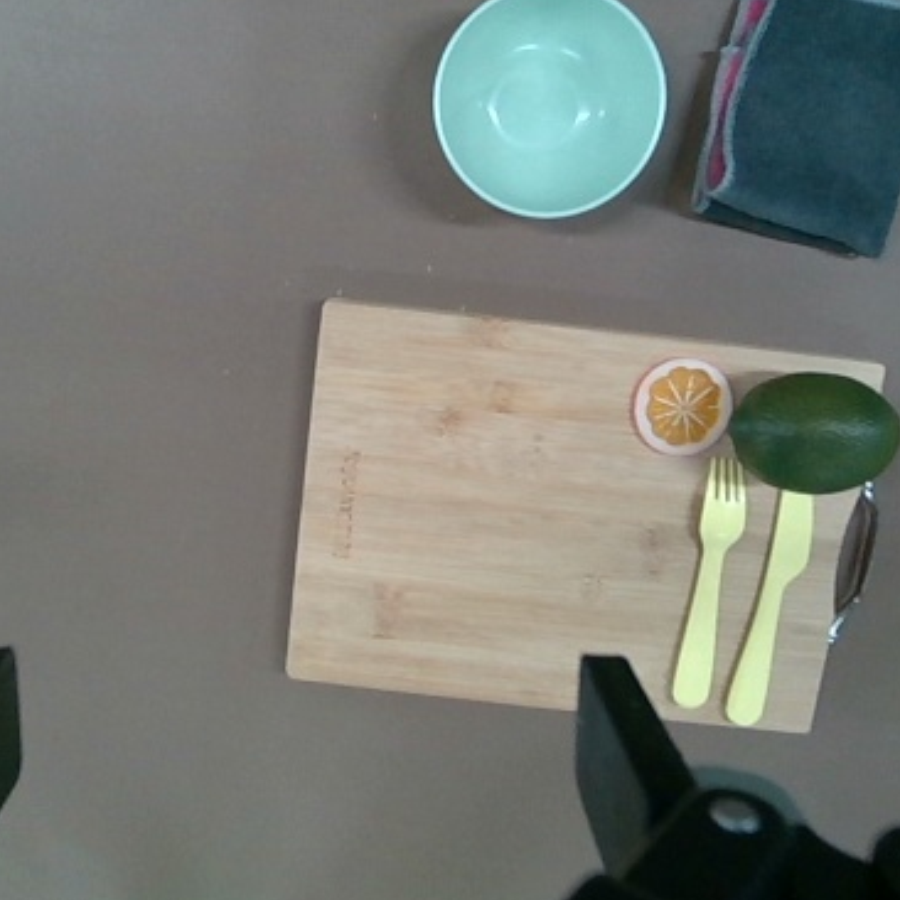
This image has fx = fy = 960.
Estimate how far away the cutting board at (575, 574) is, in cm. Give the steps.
Real span ≈ 23.6 cm
Edges: (560, 707), (603, 333)
Span in pixels = sqrt((603 - 560)^2 + (707 - 333)^2) = 376 px
Distance from the camera = focal length * real span / span in pixels = 960 * 23.6 / 376 = 60.3 cm
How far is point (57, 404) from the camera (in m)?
0.581
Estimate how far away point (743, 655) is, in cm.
57.5
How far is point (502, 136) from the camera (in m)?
0.533
